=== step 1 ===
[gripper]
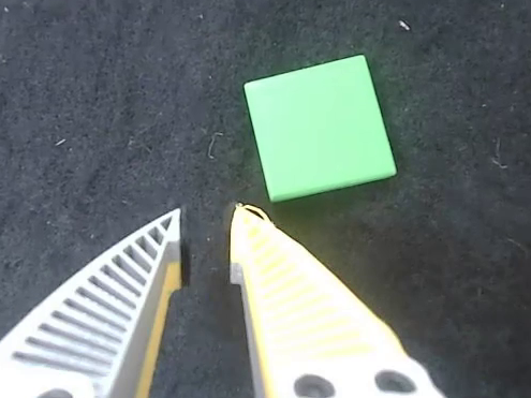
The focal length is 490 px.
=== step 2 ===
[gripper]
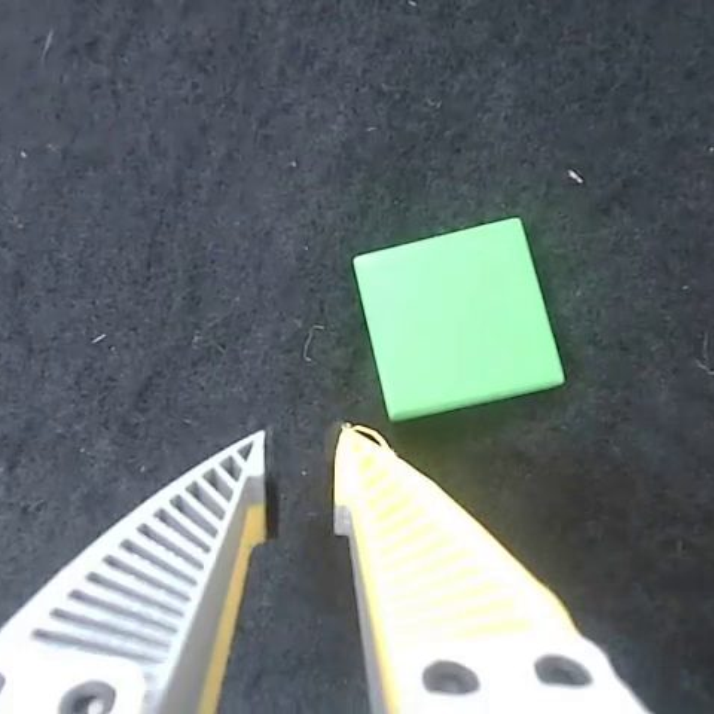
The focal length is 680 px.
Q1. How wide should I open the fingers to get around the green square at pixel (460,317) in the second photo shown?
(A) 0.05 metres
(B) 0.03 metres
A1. B

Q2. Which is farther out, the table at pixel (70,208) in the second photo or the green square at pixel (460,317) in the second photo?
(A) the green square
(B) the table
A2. B

